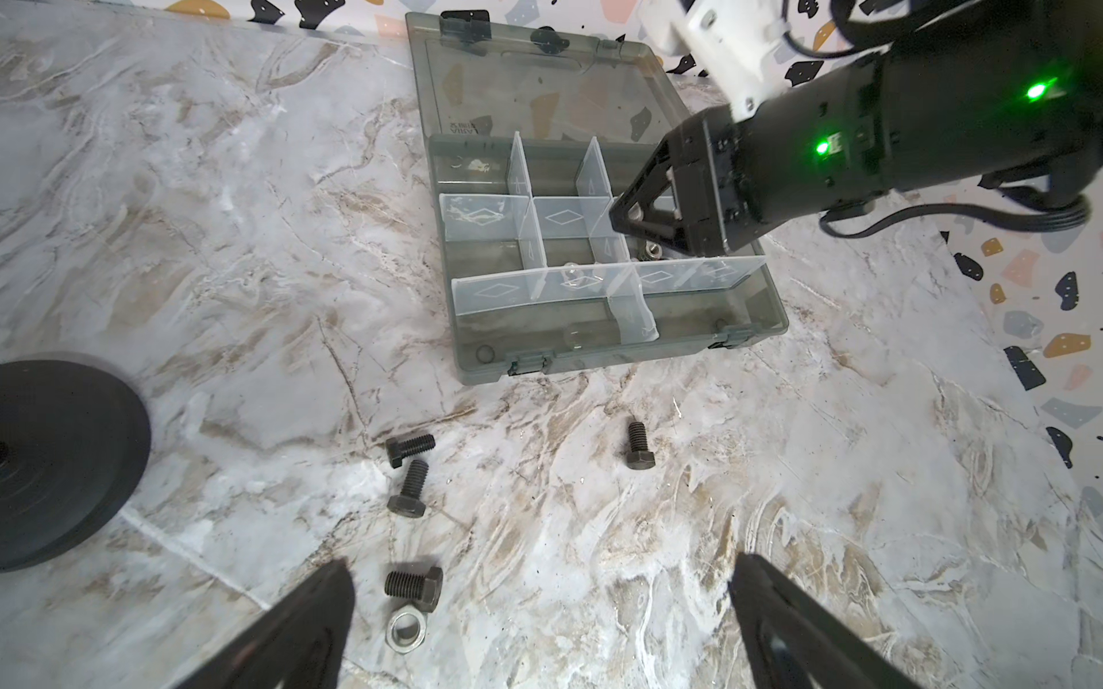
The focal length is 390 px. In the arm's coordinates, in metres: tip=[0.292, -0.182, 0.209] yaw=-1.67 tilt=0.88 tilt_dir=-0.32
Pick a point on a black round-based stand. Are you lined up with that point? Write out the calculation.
Black round-based stand: at (101, 453)
Spot straight below the gripper: (473, 542)
Gap right in the picture ≈ -0.224 m
Gap up in the picture ≈ 0.047 m
Picture right, in the arm's axes = (cos(yaw), sin(yaw)) = (cos(-1.67), sin(-1.67)) = (-0.099, -0.995)
Picture up, in the arm's axes = (-sin(yaw), cos(yaw)) = (0.995, -0.099)
Move = gap right × picture right + gap up × picture up = -0.224 × (-0.099, -0.995) + 0.047 × (0.995, -0.099) = (0.069, 0.218) m
New position = tip + move = (0.292, -0.182) + (0.069, 0.218) = (0.361, 0.036) m
Length of the move = √(0.069² + 0.218²) = 0.229 m
Lined up (within 0.02 m)? 0.229 ≥ 0.02, so no
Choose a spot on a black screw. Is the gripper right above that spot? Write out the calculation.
Black screw: at (404, 503)
Spot straight below the gripper: (473, 542)
Gap right in the picture ≈ -0.048 m
Gap up in the picture ≈ 0.022 m
Picture right, in the arm's axes = (cos(yaw), sin(yaw)) = (cos(-1.67), sin(-1.67)) = (-0.099, -0.995)
Picture up, in the arm's axes = (-sin(yaw), cos(yaw)) = (0.995, -0.099)
Move = gap right × picture right + gap up × picture up = -0.048 × (-0.099, -0.995) + 0.022 × (0.995, -0.099) = (0.027, 0.046) m
New position = tip + move = (0.292, -0.182) + (0.027, 0.046) = (0.319, -0.136) m
Length of the move = √(0.027² + 0.046²) = 0.053 m
Lined up (within 0.02 m)? 0.053 ≥ 0.02, so no
